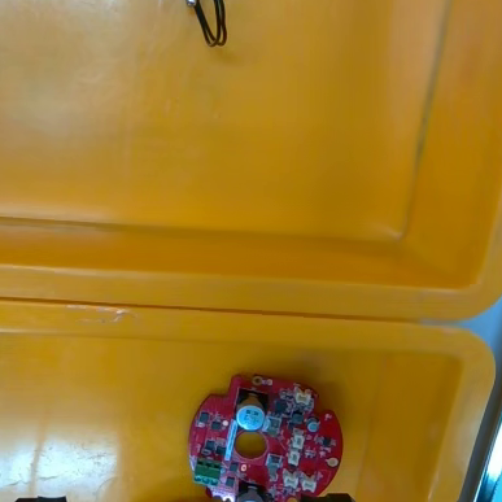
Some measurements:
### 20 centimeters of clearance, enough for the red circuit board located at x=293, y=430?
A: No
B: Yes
B: Yes

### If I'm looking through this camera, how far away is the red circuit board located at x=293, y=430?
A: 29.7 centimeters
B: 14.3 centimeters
A: 29.7 centimeters

